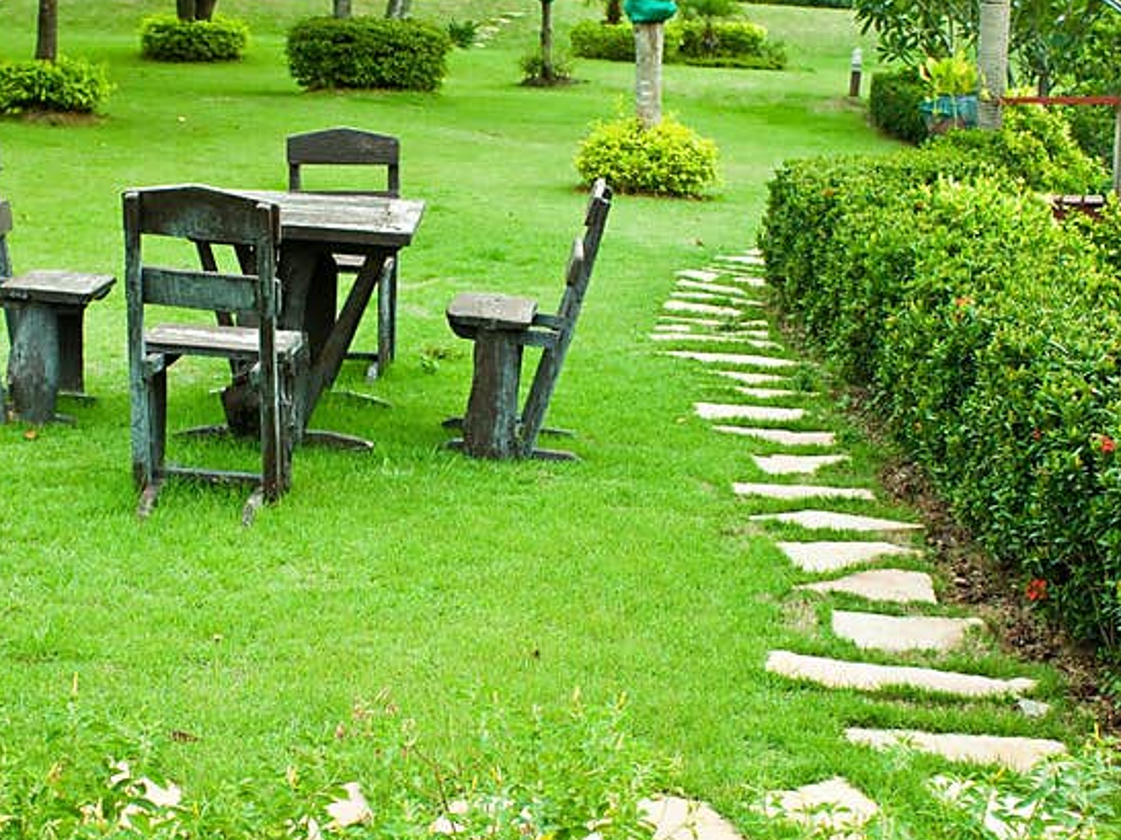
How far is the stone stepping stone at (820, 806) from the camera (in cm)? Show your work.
Opposite edges: (764, 812), (873, 800)
Actual size ≈ 24.8 cm
Size in the image = sqrt((873 - 764)^2 + (812 - 800)^2) = 110 px
Focal length ≈ 1920 px
Distance from the camera = focal length * actual size / size in the image = 1920 * 24.8 / 110 = 432.9 cm
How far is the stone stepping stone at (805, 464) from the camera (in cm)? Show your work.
Opposite edges: (752, 458), (846, 458)
Actual size ≈ 37.5 cm
Size in the image = 846 - 752 = 94 px
Distance from the camera = focal length * actual size / size in the image = 1920 * 37.5 / 94 = 766.0 cm
